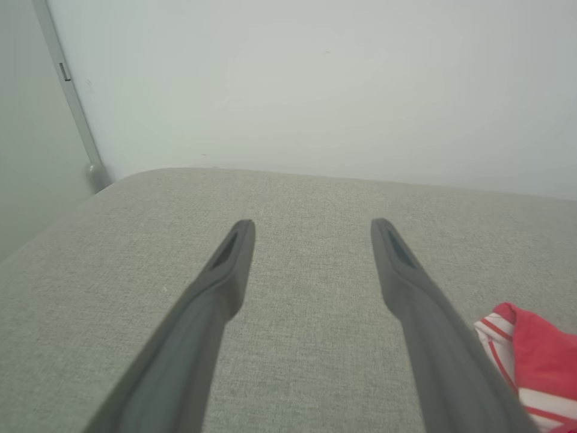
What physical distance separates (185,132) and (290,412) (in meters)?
0.66

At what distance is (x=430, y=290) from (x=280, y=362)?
16.3 centimetres

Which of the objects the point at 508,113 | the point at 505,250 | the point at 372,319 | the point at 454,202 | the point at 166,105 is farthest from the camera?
the point at 166,105

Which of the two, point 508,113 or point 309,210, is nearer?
point 309,210

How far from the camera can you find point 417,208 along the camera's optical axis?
0.36m

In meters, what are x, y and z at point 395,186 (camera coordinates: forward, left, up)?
(0.430, -0.160, 0.046)

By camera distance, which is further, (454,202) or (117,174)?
(117,174)

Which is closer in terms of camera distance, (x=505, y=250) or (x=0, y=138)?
(x=505, y=250)

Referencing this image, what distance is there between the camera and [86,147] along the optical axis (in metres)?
0.77

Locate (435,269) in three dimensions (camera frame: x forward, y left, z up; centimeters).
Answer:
(26.9, -13.9, -5.0)

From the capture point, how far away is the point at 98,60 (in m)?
0.66

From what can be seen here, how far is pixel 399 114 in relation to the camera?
0.57m

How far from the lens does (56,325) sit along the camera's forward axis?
9.54 inches

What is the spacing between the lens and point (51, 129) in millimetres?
673

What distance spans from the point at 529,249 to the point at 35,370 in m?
0.44

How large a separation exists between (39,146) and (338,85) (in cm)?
62.8

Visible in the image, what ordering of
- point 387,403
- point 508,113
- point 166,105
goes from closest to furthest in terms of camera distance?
point 387,403, point 508,113, point 166,105

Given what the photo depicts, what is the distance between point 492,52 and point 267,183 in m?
0.47

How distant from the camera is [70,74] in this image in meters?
0.69

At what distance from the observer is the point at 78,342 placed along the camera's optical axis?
22.9 cm

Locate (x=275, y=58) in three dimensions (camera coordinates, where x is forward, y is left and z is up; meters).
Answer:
(0.570, 0.026, 0.310)

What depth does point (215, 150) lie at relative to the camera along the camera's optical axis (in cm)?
71.9

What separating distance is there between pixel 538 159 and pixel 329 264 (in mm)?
572
